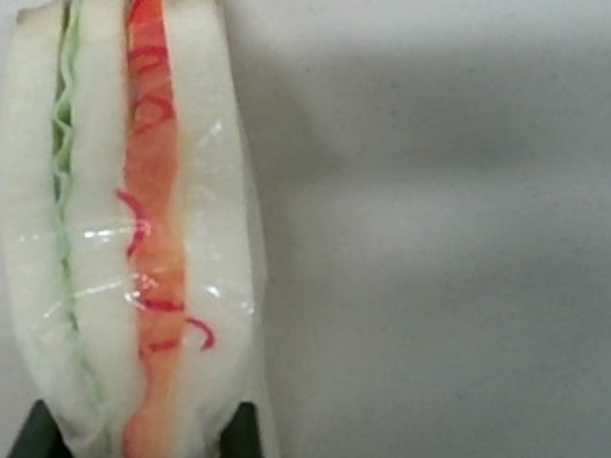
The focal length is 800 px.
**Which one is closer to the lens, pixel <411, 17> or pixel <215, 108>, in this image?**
pixel <215, 108>

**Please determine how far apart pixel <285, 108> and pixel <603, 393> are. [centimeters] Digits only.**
11.3

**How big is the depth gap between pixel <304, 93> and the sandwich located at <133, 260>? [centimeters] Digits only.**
4.7

